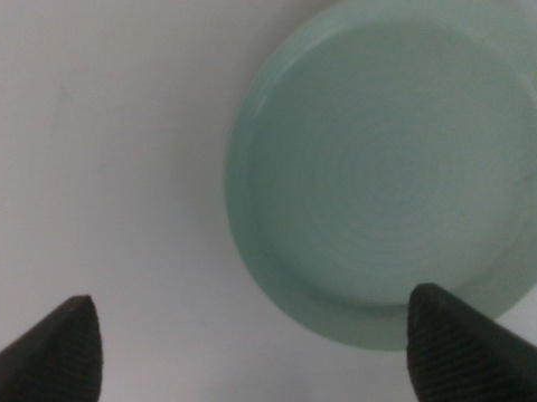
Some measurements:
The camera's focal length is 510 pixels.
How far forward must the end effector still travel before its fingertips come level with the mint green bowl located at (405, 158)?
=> 159 millimetres
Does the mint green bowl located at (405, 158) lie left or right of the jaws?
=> right
